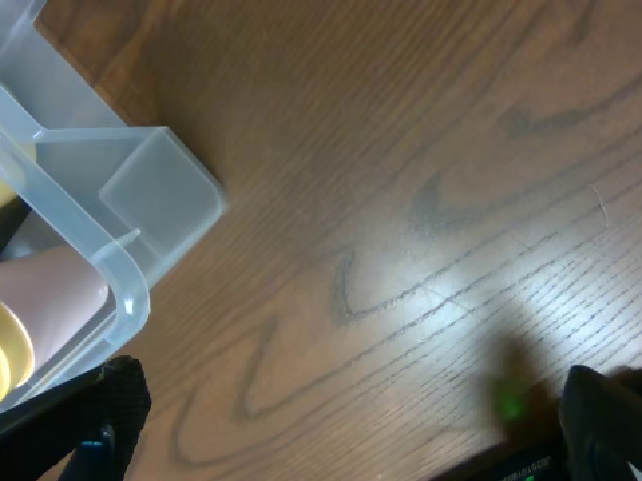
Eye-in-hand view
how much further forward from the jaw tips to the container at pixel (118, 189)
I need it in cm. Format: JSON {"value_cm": 21.9}
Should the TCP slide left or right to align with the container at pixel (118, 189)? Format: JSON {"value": "left"}
